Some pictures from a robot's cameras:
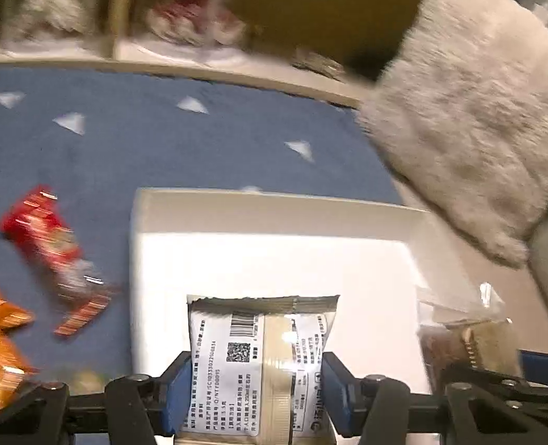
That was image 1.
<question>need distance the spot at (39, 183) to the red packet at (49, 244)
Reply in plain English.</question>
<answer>Estimated: 0.095 m.</answer>
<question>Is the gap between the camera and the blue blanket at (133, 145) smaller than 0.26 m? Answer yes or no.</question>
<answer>no</answer>
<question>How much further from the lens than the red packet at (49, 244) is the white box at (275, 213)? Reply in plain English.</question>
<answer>I'd say 0.103 m.</answer>
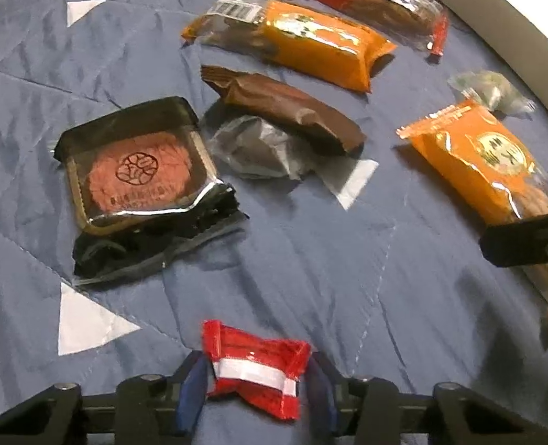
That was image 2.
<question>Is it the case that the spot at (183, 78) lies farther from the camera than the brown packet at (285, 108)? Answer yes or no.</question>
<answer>yes</answer>
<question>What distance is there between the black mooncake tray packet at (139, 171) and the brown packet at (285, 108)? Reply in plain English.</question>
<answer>Close to 0.073 m.</answer>
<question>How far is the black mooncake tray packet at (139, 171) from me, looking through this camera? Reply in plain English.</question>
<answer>Maybe 0.167 m.</answer>
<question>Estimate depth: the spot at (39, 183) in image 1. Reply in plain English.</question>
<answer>The depth is 0.332 m.</answer>
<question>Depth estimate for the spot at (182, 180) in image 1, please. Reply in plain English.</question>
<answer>0.398 m or so.</answer>
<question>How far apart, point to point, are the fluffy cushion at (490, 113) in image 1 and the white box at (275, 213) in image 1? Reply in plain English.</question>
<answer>The distance is about 0.339 m.</answer>
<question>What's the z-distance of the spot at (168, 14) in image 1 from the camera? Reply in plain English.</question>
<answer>Approximately 0.553 m.</answer>
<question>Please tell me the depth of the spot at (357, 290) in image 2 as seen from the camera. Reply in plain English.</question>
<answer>Maybe 0.170 m.</answer>
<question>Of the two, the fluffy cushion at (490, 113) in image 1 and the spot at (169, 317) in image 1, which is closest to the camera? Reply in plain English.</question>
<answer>The spot at (169, 317) in image 1 sits closer.</answer>
